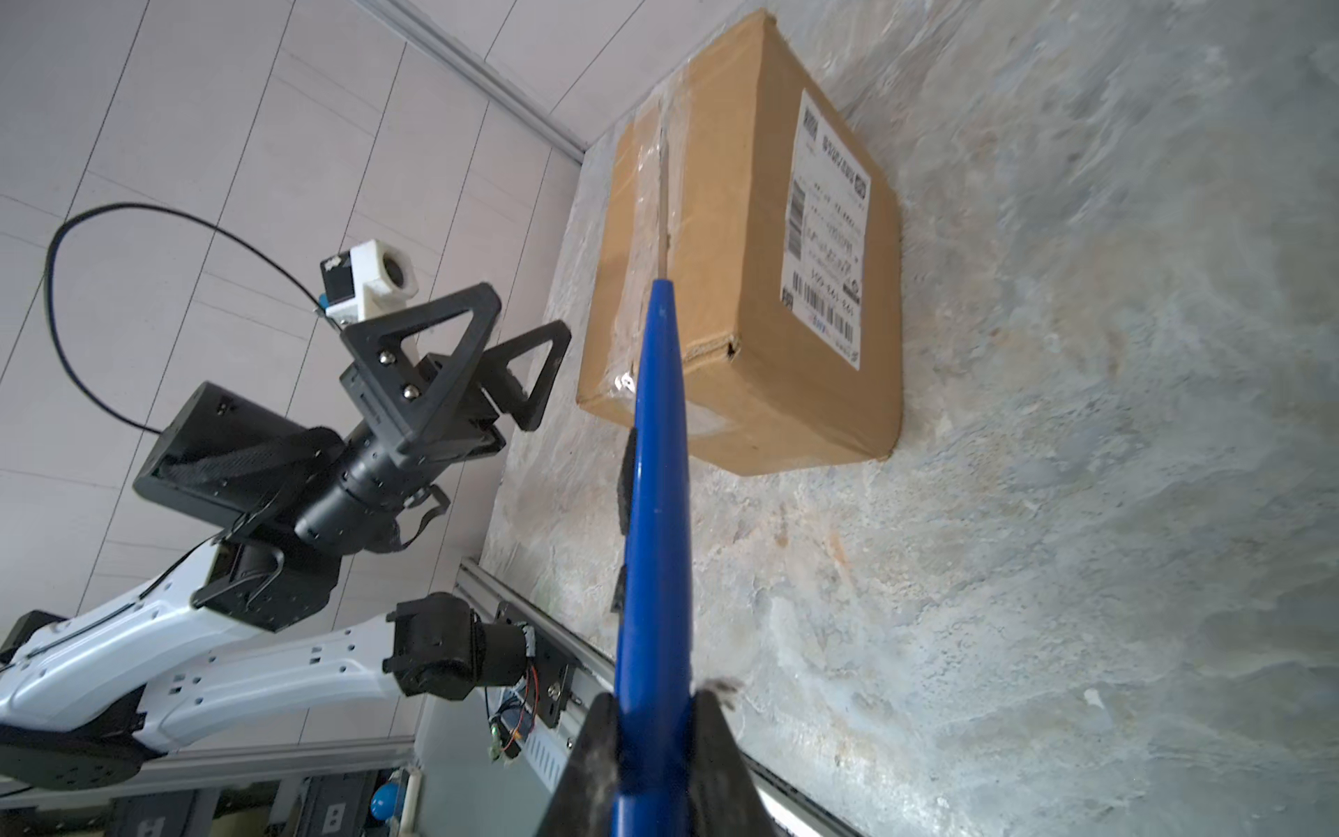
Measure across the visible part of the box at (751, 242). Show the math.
Real span ≈ 19.2 cm
Opposite edges: (606, 219), (899, 267)
Span in pixels = √((899 − 606)² + (267 − 219)²) = 297 px
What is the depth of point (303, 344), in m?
0.682
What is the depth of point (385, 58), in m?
0.717
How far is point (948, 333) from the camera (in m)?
0.282
